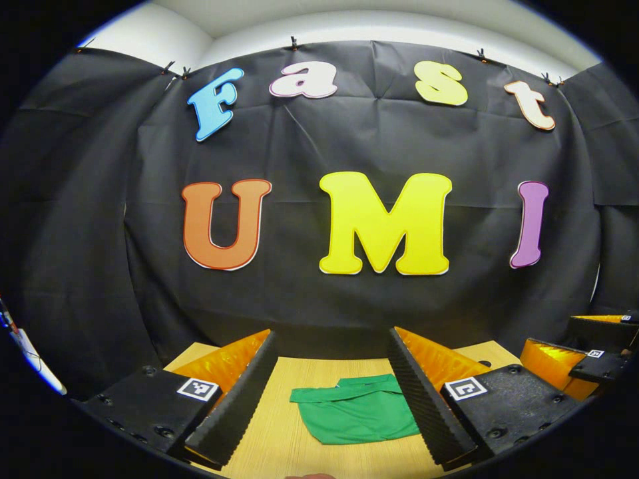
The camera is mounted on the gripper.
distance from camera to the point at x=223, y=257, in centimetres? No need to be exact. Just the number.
42
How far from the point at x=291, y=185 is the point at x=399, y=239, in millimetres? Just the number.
240
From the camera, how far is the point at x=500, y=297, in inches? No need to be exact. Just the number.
15
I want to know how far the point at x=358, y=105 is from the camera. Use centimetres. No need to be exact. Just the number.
36
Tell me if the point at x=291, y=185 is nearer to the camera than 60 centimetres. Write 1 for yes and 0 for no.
1
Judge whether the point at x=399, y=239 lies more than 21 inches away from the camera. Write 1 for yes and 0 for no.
0
